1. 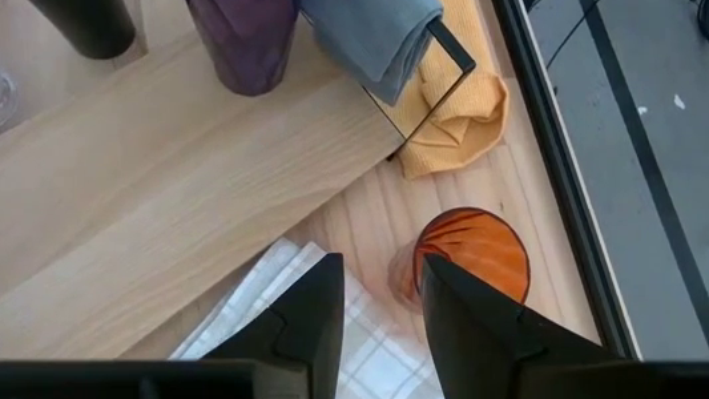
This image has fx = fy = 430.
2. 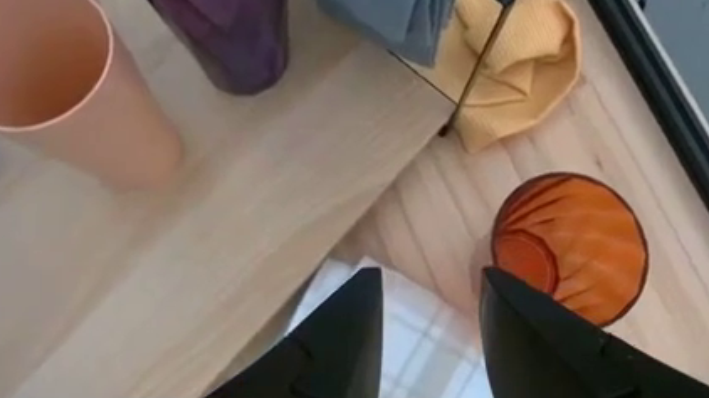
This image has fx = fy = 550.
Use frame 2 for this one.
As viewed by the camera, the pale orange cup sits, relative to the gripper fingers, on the left.
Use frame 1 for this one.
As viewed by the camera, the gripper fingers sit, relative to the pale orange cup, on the left.
